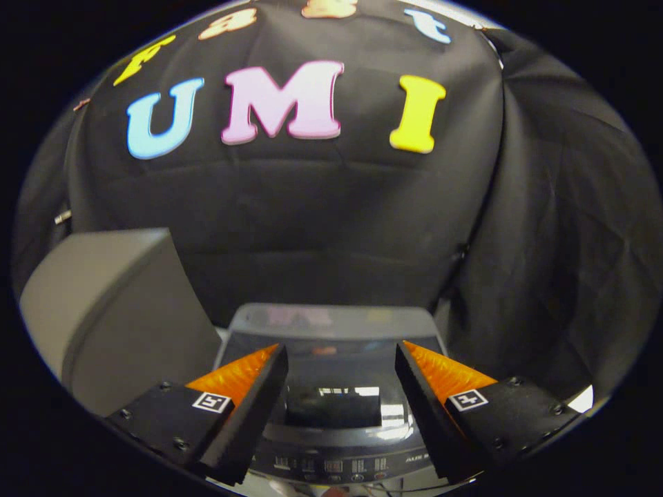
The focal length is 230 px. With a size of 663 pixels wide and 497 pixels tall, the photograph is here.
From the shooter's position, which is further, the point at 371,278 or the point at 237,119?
the point at 371,278

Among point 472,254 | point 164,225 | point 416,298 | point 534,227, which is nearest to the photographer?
point 534,227

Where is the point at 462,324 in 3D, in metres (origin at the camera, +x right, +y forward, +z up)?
(0.581, 0.834, -0.383)

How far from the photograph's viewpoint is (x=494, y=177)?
0.627 metres

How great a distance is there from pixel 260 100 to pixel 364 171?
1.344 feet

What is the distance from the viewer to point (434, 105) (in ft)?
1.682

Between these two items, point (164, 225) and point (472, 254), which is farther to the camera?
point (472, 254)

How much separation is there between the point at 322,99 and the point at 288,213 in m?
0.421

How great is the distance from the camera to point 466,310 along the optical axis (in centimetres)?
81.5

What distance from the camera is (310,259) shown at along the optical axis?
80.8 centimetres

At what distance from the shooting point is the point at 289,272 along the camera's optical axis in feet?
2.733

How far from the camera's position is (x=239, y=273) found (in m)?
0.816

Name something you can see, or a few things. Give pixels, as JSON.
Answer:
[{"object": "small grey top-loading washing machine", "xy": [329, 322]}, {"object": "control panel", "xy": [339, 464]}]

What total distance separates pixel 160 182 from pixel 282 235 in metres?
0.502

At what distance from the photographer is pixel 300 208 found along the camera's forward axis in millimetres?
699

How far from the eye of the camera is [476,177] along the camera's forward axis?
2.150 ft

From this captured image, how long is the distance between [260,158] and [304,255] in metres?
0.404

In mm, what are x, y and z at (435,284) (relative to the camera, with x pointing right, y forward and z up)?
(470, 939, -182)
